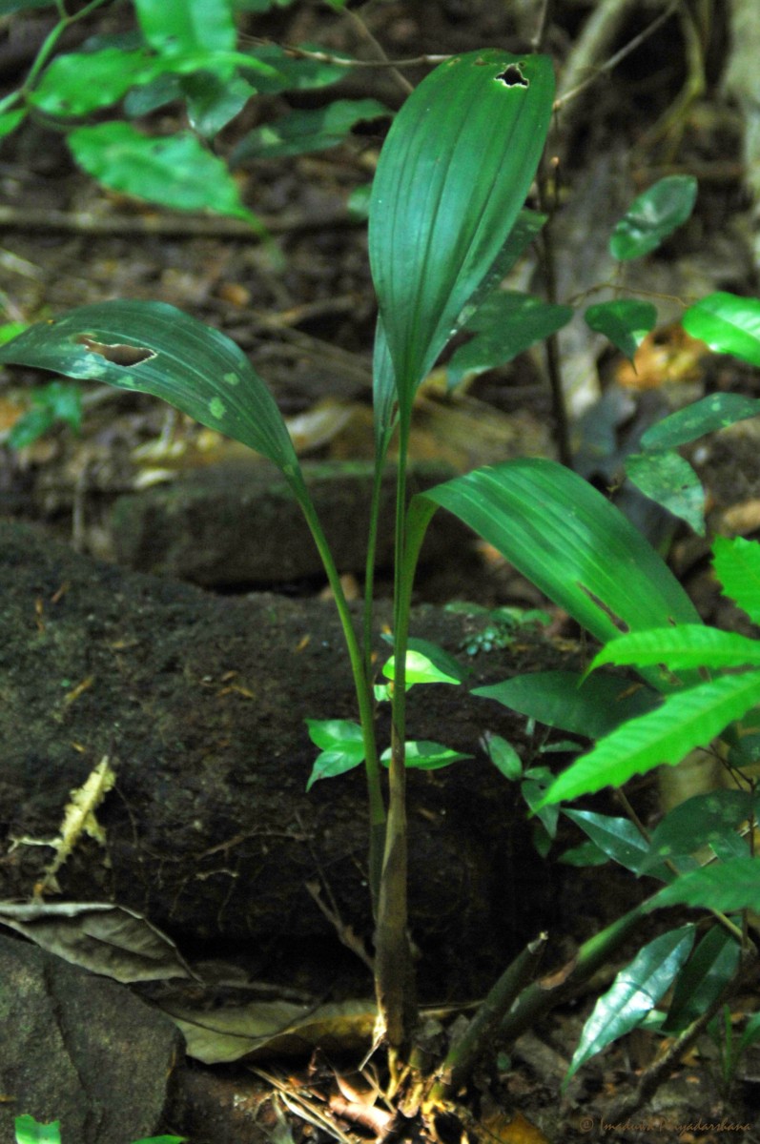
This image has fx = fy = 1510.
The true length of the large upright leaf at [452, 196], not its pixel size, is 17.9 cm.
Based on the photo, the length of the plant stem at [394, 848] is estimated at 35.1 cm.
